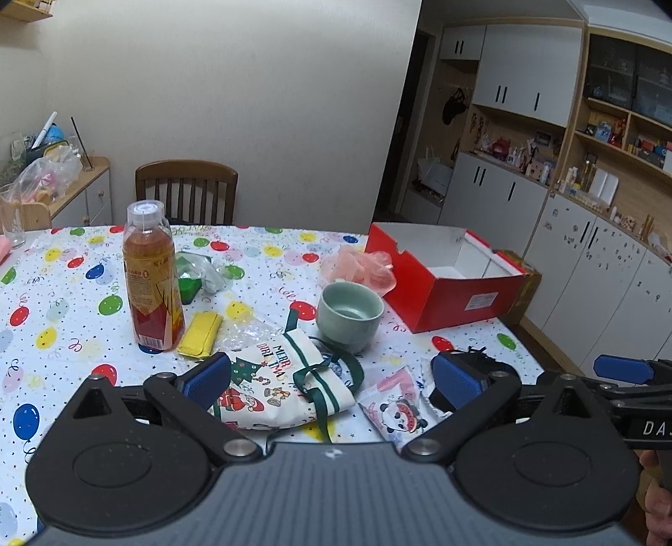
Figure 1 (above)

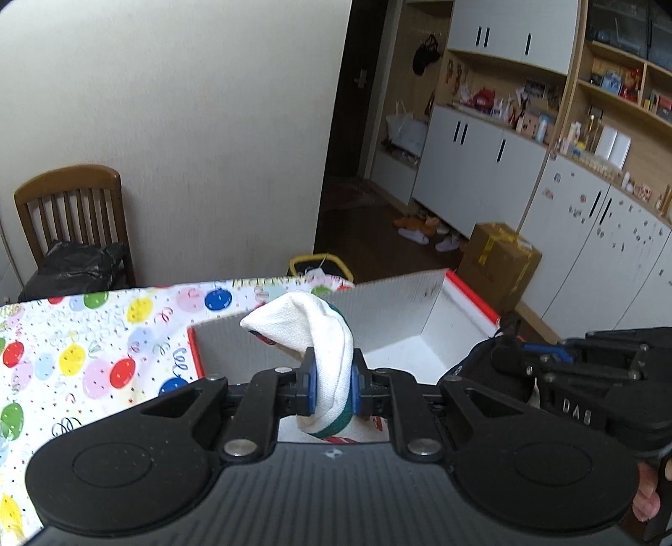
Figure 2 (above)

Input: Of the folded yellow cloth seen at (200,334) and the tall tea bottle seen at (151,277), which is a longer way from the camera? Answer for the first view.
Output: The folded yellow cloth.
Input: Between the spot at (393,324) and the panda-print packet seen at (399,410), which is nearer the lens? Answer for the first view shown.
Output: The panda-print packet seen at (399,410).
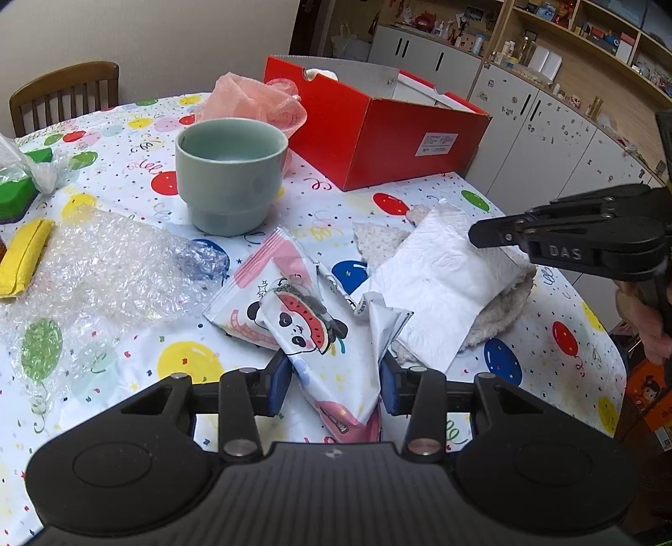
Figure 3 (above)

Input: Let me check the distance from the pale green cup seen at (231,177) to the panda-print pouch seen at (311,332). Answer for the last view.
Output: 0.118 meters.
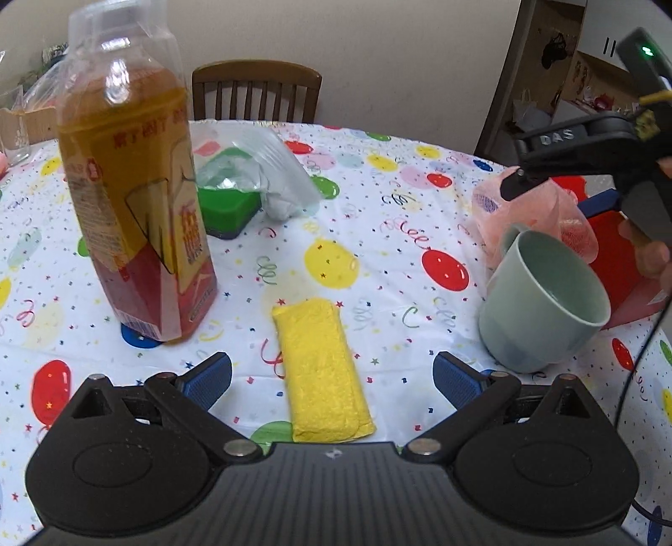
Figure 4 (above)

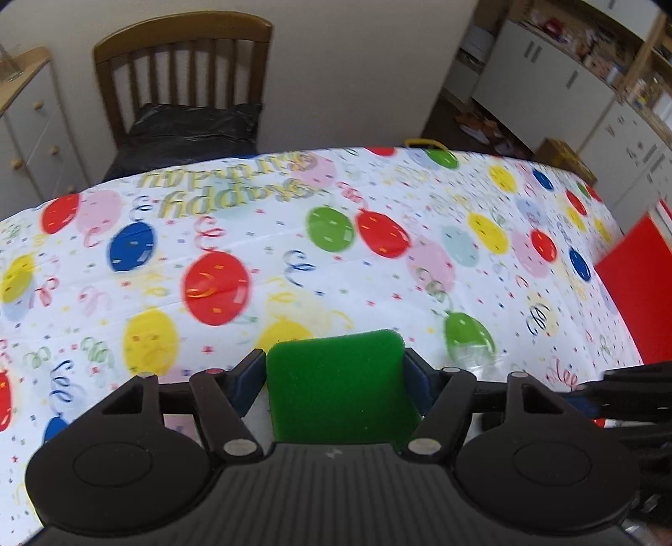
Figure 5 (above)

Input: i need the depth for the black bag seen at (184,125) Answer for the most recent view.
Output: 0.630 meters.
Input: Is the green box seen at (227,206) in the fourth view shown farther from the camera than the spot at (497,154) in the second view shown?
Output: Nope.
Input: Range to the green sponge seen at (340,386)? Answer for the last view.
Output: 0.127 meters.
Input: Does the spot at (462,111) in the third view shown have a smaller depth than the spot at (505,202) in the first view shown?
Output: Yep.
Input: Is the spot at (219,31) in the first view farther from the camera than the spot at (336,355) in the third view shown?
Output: Yep.
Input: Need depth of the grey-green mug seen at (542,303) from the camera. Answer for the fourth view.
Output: 0.151 meters.
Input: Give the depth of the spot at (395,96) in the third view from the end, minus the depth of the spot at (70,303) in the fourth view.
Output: 0.348 meters.
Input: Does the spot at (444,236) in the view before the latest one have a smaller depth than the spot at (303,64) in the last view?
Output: Yep.
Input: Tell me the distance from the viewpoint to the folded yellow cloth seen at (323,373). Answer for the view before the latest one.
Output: 0.164 meters.
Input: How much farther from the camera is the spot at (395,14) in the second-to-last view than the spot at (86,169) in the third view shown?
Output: 0.512 meters.
